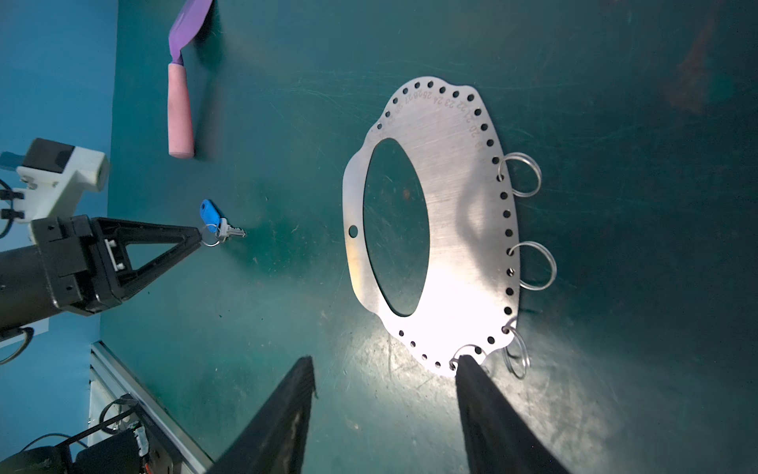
Question: If the image gets a direction arrow showing which way the purple shovel must move to reach the gripper, does it point right or left?
Answer: Right

Question: Which way should the camera turn, right or left, for the pink handle to leave the frame before whatever is at the centre of the current view does?
Answer: Right

Question: Suppose the image is cut in two down the middle and only the left piece is saved. Is the purple shovel in the saved piece?
Answer: Yes

Question: If you pull the pink handle toward the centre of the photo, on which side of it are you, left or right?
Answer: Right

